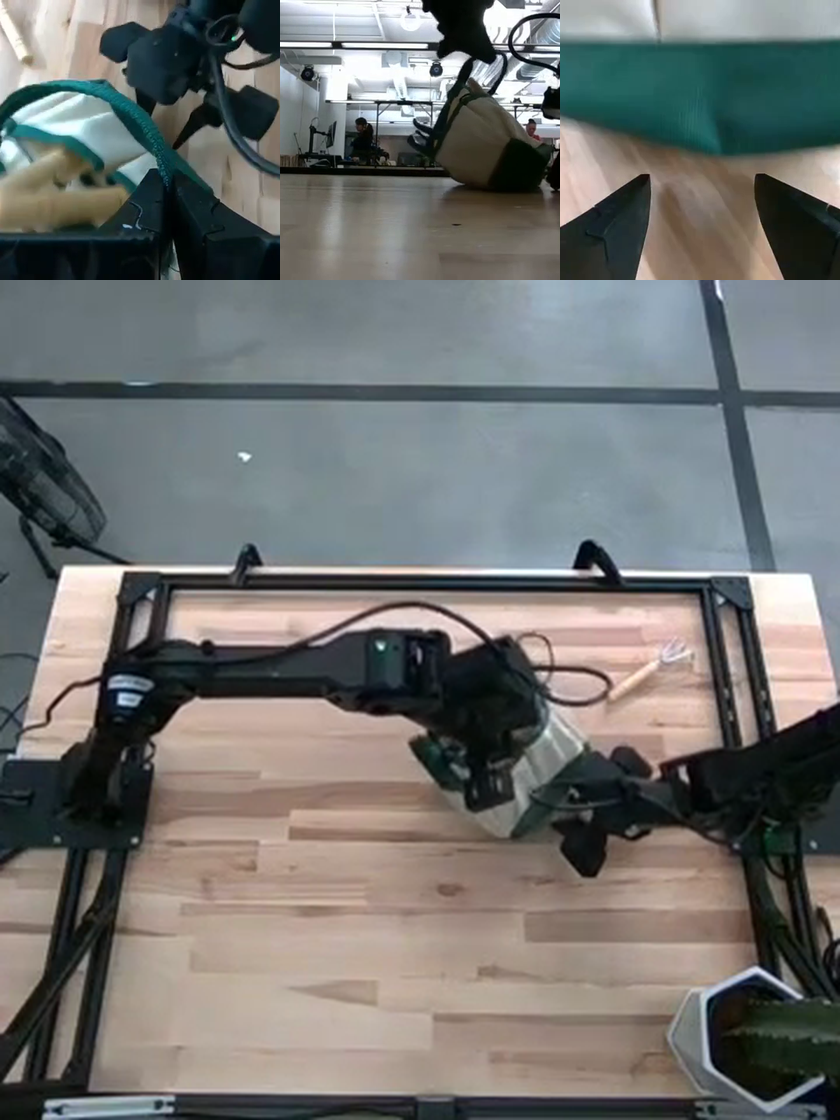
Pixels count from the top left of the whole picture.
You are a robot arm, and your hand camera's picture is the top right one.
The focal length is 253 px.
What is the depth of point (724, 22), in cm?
13.6
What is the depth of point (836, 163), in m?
0.108
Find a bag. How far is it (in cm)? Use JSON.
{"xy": [686, 93], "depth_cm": 11.9}
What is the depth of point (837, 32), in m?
0.121
